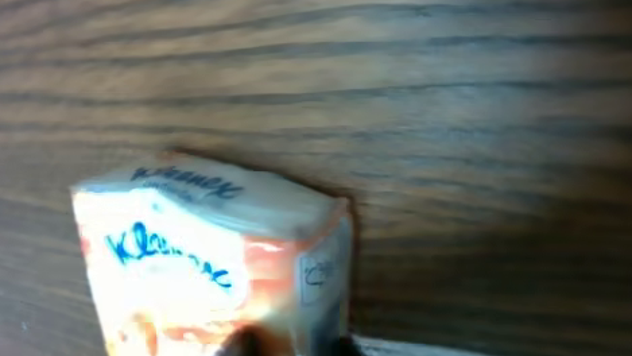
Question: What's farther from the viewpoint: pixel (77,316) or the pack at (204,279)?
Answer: It would be pixel (77,316).

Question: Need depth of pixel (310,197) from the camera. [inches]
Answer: It's roughly 3.6 in from the lens.

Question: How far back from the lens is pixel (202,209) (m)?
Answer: Around 0.085 m.

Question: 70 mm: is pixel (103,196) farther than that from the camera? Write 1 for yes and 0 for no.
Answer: 1

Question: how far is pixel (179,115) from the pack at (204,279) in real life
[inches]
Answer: Somewhere around 1.6 in.

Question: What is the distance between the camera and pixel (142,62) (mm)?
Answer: Maybe 103 mm.

